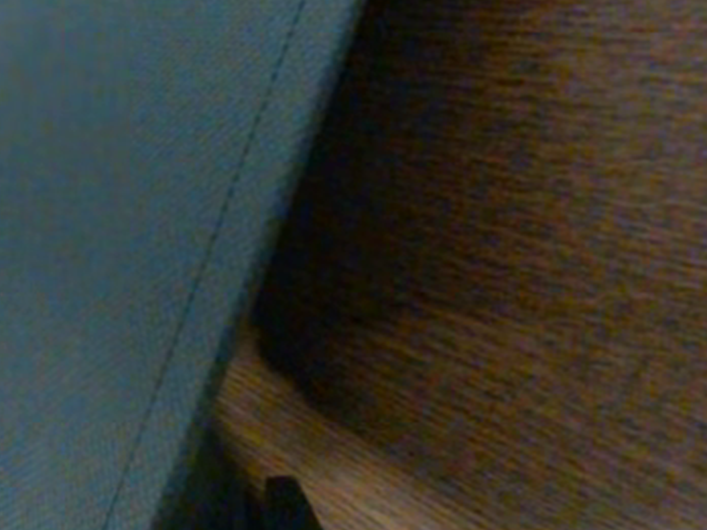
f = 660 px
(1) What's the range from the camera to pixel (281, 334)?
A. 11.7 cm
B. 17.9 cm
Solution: A
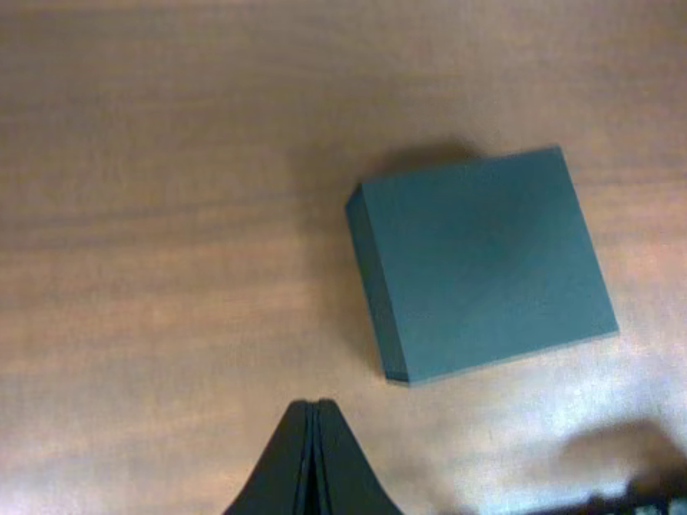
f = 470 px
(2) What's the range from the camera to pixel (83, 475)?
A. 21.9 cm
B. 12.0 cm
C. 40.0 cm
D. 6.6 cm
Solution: C
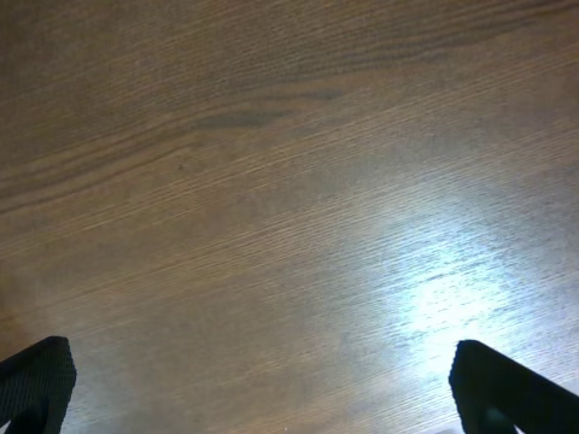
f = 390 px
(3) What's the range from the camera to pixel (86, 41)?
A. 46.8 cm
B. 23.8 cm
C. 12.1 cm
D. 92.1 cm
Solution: B
